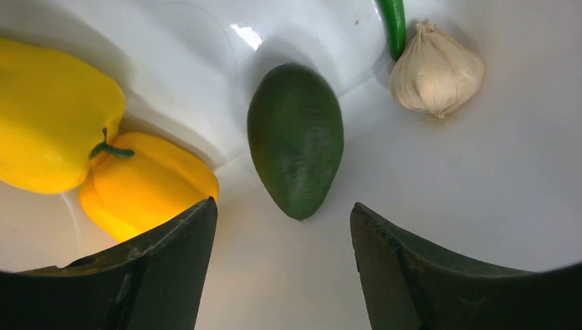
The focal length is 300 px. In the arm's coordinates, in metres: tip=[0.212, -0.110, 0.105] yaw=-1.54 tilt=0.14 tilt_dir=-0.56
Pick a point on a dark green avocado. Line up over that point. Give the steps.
Dark green avocado: pixel (294, 119)
Spot straight below the gripper: (278, 159)
Gap right in the picture ≈ 0.010 m
Gap up in the picture ≈ 0.020 m
Picture right, in the arm's axes = (cos(yaw), sin(yaw)) = (cos(-1.54), sin(-1.54)) = (0.031, -1.000)
Picture up, in the arm's axes = (-sin(yaw), cos(yaw)) = (1.000, 0.031)
Move = gap right × picture right + gap up × picture up = 0.010 × (0.031, -1.000) + 0.020 × (1.000, 0.031) = (0.020, -0.009) m
New position = tip + move = (0.212, -0.110) + (0.020, -0.009) = (0.232, -0.119) m
Length of the move = √(0.020² + (-0.009)²) = 0.022 m
Lined up before the move (within 0.02 m)? 0.022 ≥ 0.02, so no
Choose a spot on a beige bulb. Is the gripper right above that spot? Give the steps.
Beige bulb: pixel (437, 77)
Spot straight below the gripper: (278, 159)
Gap right in the picture ≈ 0.088 m
Gap up in the picture ≈ 0.041 m
Picture right, in the arm's axes = (cos(yaw), sin(yaw)) = (cos(-1.54), sin(-1.54)) = (0.031, -1.000)
Picture up, in the arm's axes = (-sin(yaw), cos(yaw)) = (1.000, 0.031)
Move = gap right × picture right + gap up × picture up = 0.088 × (0.031, -1.000) + 0.041 × (1.000, 0.031) = (0.044, -0.087) m
New position = tip + move = (0.212, -0.110) + (0.044, -0.087) = (0.256, -0.197) m
Length of the move = √(0.044² + (-0.087)²) = 0.097 m
Lined up (within 0.02 m)? 0.097 ≥ 0.02, so no
